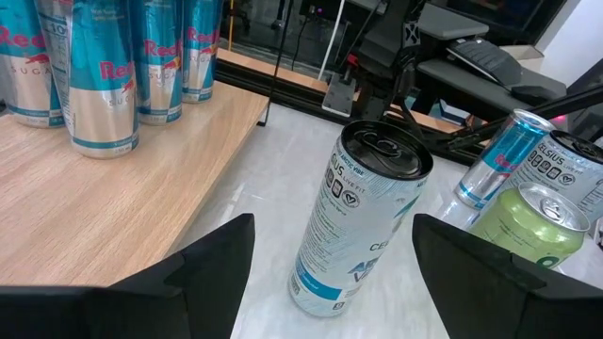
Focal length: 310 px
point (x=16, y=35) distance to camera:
0.212 m
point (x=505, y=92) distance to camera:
0.732 m
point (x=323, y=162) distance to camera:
0.417 m
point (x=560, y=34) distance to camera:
2.847 m
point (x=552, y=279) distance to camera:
0.061 m
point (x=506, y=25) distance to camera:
3.181 m
